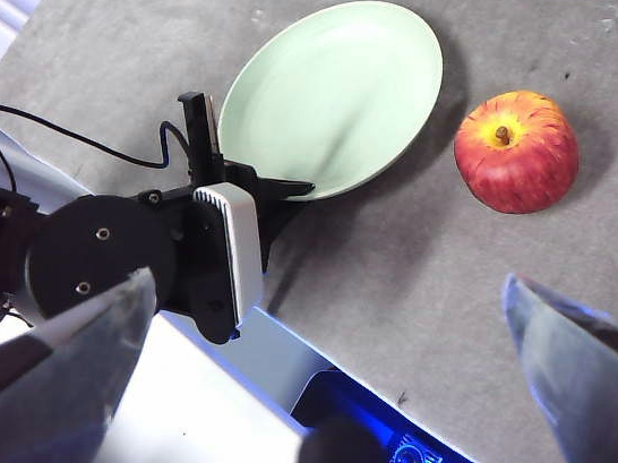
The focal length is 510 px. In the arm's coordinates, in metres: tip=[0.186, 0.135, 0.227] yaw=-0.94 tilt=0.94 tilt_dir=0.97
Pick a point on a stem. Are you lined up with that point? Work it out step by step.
Stem: at (503, 133)
Spot straight below the gripper: (476, 392)
Gap right in the image ≈ 0.044 m
Gap up in the image ≈ 0.134 m
Image right, in the arm's axes = (cos(yaw), sin(yaw)) = (cos(-0.94), sin(-0.94)) = (0.590, -0.808)
Image up, in the arm's axes = (-sin(yaw), cos(yaw)) = (0.808, 0.590)
Move = gap right × image right + gap up × image up = 0.044 × (0.590, -0.808) + 0.134 × (0.808, 0.590) = (0.134, 0.044) m
Target = tip + move = (0.186, 0.135) + (0.134, 0.044) = (0.320, 0.179) m
Length of the move = √(0.134² + 0.044²) = 0.141 m
Lined up (within 0.02 m)? 0.141 ≥ 0.02, so no
